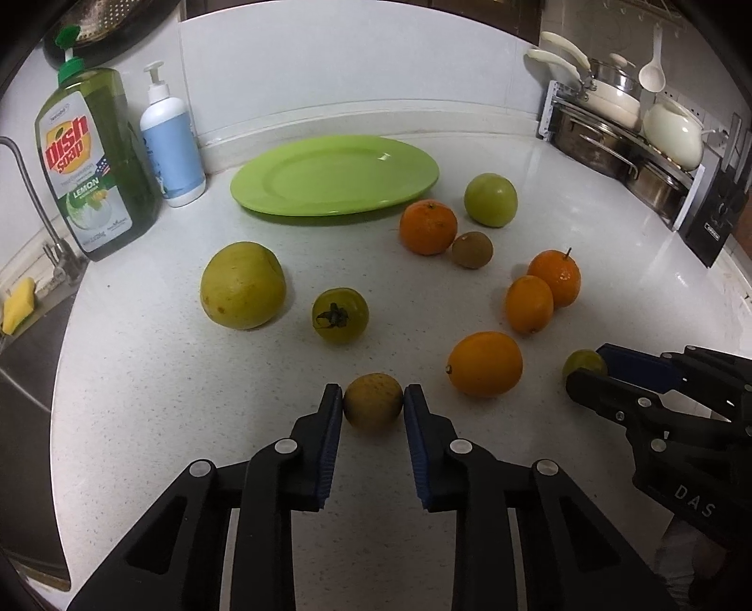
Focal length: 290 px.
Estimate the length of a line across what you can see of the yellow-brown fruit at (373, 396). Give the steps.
True size ≈ 2.6 cm
Edges: (373, 373), (373, 433)
Size in pixels = 433 − 373 = 60 px
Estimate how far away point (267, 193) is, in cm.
24.7
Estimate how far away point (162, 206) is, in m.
0.279
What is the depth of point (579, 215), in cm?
27.3
